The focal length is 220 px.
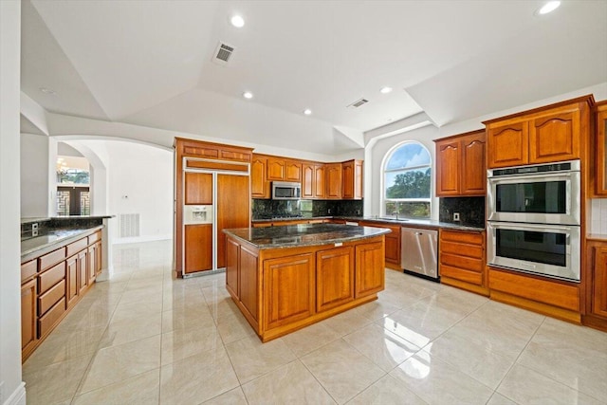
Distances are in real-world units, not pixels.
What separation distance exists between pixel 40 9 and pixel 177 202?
8.50 feet

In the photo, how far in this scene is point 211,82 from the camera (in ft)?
11.3

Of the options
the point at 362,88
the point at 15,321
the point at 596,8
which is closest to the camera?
the point at 15,321

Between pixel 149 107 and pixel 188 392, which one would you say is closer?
pixel 188 392

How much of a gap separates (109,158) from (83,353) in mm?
6858

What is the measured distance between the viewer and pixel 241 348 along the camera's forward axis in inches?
77.2

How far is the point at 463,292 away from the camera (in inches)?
127

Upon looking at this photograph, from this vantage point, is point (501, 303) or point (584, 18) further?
point (501, 303)

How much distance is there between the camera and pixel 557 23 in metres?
2.22

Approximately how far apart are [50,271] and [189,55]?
9.08 feet

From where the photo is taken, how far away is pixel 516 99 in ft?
10.4

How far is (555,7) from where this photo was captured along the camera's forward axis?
206cm

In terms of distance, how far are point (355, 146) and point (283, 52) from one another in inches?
133

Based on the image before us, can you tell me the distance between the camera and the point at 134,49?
2.38 metres

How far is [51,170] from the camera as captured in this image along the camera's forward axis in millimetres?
3463

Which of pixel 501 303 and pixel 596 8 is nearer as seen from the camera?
pixel 596 8

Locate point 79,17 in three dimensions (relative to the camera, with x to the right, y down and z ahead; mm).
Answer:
(-1902, -1568, 1875)

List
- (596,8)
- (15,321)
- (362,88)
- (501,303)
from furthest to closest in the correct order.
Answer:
(362,88)
(501,303)
(596,8)
(15,321)

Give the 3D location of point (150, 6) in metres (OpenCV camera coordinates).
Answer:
(-1.36, -1.74, 1.96)

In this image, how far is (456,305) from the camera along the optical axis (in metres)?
2.81

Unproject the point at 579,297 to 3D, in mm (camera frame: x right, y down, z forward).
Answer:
(2937, 1008, 2350)

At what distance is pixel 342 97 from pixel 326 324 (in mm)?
3464

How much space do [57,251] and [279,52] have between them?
3291 millimetres
